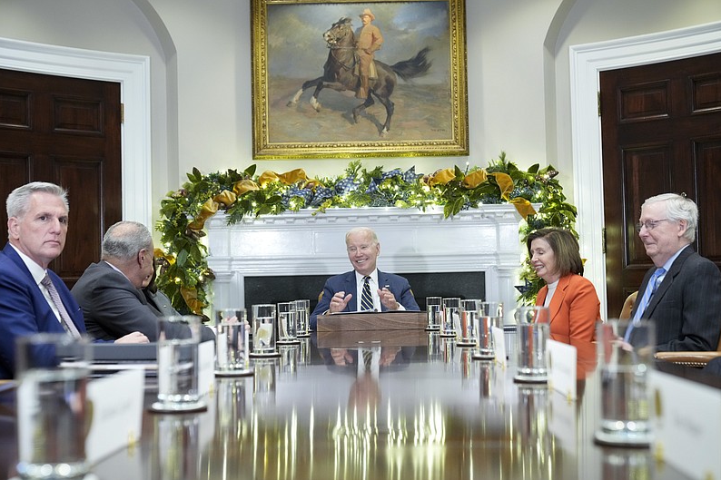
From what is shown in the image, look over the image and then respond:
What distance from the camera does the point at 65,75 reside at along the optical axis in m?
6.17

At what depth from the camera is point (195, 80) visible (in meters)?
6.52

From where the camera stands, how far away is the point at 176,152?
6.49 m

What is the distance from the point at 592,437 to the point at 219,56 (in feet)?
19.2

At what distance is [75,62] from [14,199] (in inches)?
145

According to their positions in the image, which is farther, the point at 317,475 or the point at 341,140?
the point at 341,140

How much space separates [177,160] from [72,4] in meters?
1.42

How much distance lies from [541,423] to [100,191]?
556cm

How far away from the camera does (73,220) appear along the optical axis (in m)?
6.19

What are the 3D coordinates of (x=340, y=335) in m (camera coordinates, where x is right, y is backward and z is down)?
(-0.08, -3.51, 0.41)

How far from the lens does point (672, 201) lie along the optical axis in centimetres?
351

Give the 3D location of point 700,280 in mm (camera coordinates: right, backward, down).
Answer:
(1305, -3160, 157)

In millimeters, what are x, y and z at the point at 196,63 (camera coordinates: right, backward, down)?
(-1299, -6525, -1396)

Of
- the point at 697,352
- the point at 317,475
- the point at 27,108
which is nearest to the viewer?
the point at 317,475

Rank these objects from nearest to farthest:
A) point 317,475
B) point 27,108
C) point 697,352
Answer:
point 317,475
point 697,352
point 27,108

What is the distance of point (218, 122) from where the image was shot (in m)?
6.54

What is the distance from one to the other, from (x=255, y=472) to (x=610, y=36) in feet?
19.8

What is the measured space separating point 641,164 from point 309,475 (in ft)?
18.6

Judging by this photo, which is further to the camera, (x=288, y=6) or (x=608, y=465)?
(x=288, y=6)

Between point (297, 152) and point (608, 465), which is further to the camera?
point (297, 152)

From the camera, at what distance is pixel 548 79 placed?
647 cm

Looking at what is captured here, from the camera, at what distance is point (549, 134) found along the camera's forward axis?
254 inches

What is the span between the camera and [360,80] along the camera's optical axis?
257 inches
